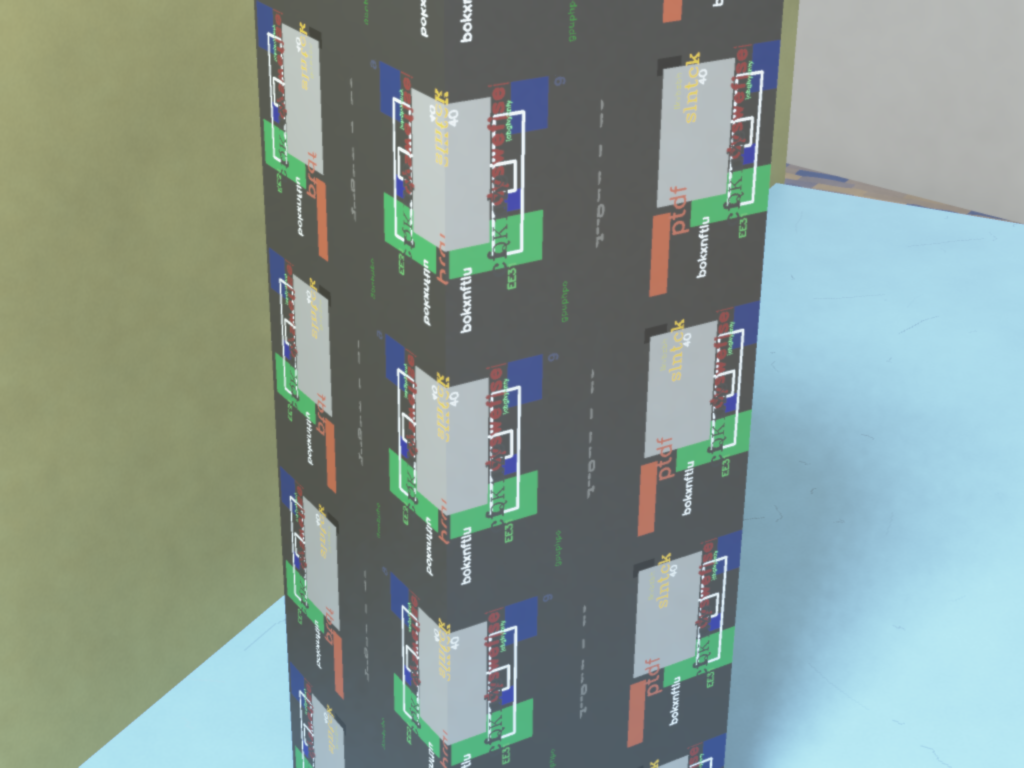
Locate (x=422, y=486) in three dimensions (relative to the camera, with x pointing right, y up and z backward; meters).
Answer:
(-0.016, -0.019, -0.319)

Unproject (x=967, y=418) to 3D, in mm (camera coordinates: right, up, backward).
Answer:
(153, -12, -590)

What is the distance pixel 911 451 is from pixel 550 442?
276mm

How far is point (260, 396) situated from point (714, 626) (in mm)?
147

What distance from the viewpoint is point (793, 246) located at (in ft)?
2.409

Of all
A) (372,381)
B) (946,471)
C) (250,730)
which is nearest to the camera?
(372,381)

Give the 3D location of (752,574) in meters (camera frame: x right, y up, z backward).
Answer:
(0.068, -0.054, -0.498)

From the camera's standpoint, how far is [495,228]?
0.970 feet

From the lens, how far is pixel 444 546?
317mm

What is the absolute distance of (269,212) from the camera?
13.90 inches

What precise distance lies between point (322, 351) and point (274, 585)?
0.492 feet

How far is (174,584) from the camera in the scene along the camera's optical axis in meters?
0.436

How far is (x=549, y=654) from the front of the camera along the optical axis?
34.0cm

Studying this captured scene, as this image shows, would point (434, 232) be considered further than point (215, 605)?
No

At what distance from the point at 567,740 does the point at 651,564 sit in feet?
0.131

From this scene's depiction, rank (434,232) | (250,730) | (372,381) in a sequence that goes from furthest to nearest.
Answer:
(250,730) > (372,381) > (434,232)

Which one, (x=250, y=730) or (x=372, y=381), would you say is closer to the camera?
(x=372, y=381)

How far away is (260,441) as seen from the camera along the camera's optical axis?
18.02 inches

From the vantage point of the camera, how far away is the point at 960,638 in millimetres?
470

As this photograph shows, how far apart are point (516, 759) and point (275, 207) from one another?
4.69 inches

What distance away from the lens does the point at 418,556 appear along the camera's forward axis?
327 mm

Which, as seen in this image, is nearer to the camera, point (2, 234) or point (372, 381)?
point (372, 381)

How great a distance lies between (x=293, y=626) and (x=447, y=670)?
7.5 centimetres
